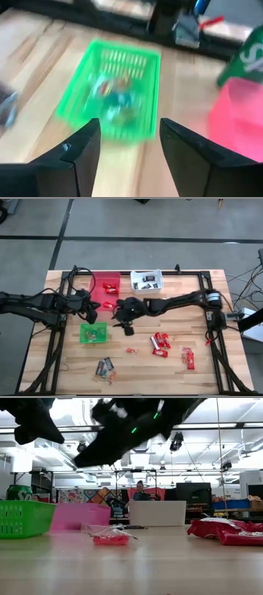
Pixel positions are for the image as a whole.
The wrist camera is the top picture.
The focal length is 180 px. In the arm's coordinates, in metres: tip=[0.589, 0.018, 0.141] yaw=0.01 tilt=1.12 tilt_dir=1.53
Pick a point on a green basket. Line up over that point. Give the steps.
Green basket: pixel (116, 90)
Going straight down, the gripper lands at: (115, 191)
Error right in the image ≈ -0.003 m
Error up in the image ≈ 0.133 m
Image right, in the arm's axes = (cos(yaw), sin(yaw)) = (cos(0.01), sin(0.01)) = (1.000, 0.010)
Image up, in the arm's axes = (-sin(yaw), cos(yaw)) = (-0.010, 1.000)
Move = error right × image right + error up × image up = -0.003 × (1.000, 0.010) + 0.133 × (-0.010, 1.000) = (-0.004, 0.133) m
Goal = tip + move = (0.589, 0.018) + (-0.004, 0.133) = (0.585, 0.151) m
Distance to move = √((-0.004)² + 0.133²) = 0.133 m
Lined up to begin with (within 0.02 m)? 0.133 ≥ 0.02, so no
